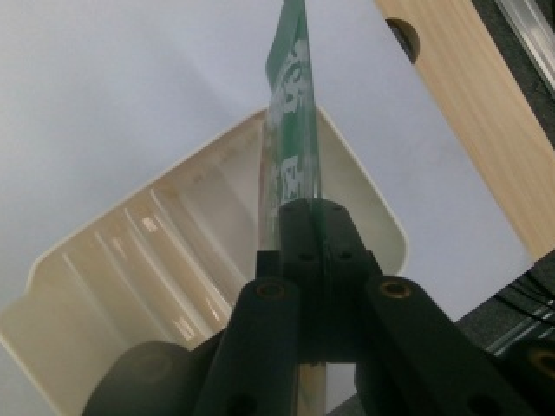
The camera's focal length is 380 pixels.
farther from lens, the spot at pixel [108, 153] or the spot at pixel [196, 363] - The spot at pixel [108, 153]
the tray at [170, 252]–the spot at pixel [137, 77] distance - 0.14 metres
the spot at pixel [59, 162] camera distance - 0.30 metres
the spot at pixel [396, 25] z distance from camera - 0.35 metres
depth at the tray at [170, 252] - 0.30 metres
